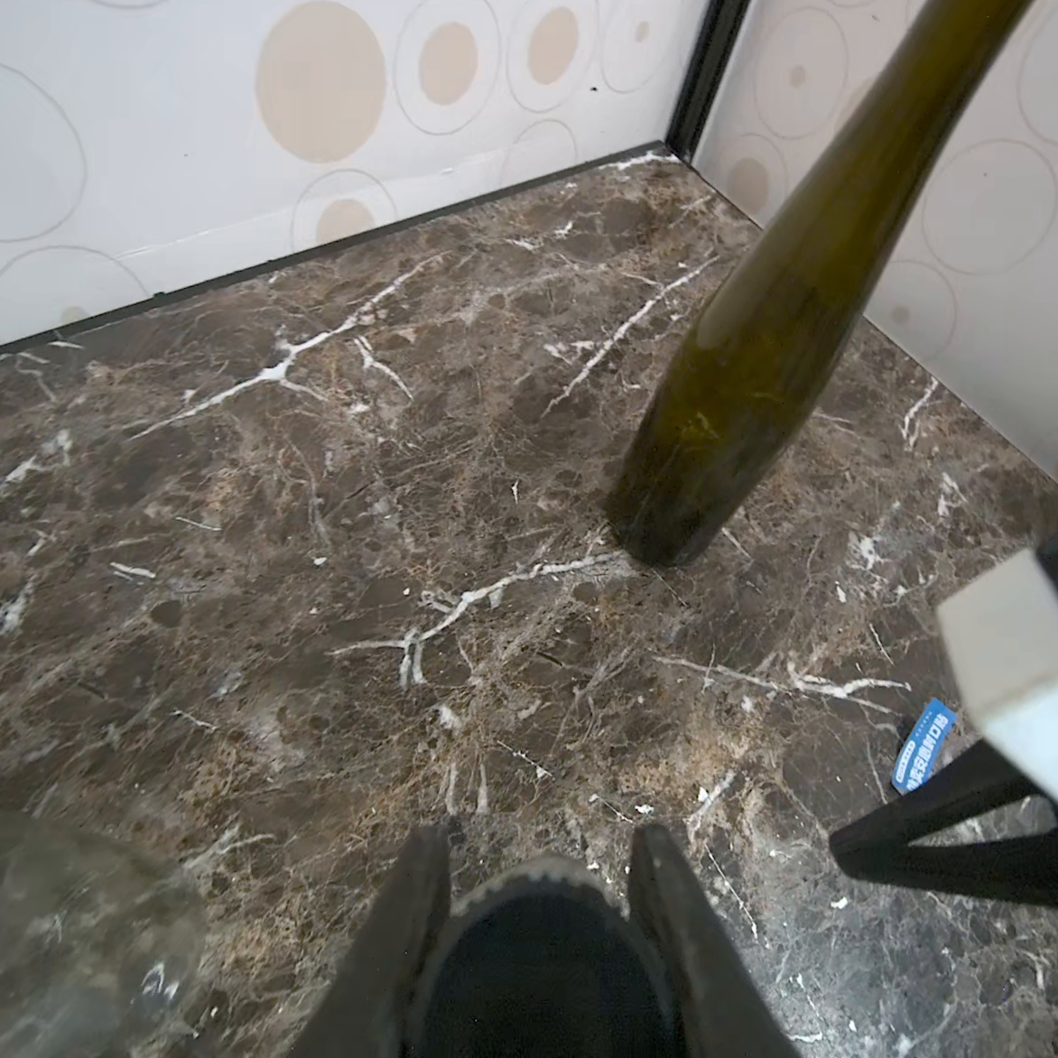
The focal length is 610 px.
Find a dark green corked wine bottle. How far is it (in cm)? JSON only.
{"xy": [749, 371], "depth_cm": 28.0}
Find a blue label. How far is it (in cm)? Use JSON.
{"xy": [935, 728], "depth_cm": 37.7}
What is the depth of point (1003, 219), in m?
0.53
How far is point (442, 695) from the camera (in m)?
0.35
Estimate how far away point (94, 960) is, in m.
0.27
